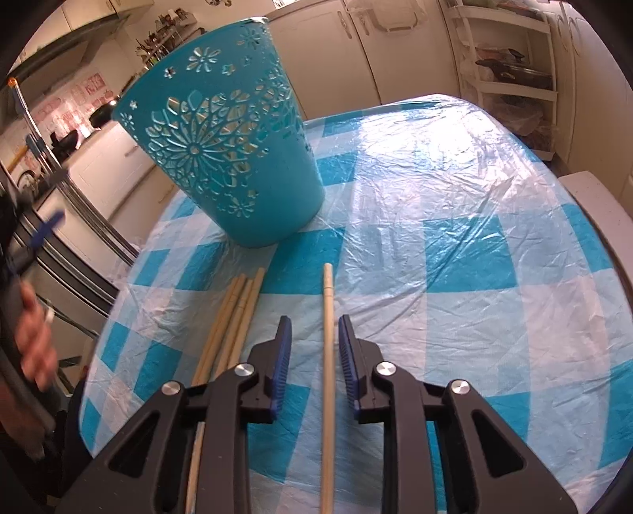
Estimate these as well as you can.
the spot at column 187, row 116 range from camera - 4.0 inches
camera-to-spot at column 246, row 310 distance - 6.3 inches
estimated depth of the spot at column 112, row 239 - 19.1 inches
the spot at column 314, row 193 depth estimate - 7.5 inches
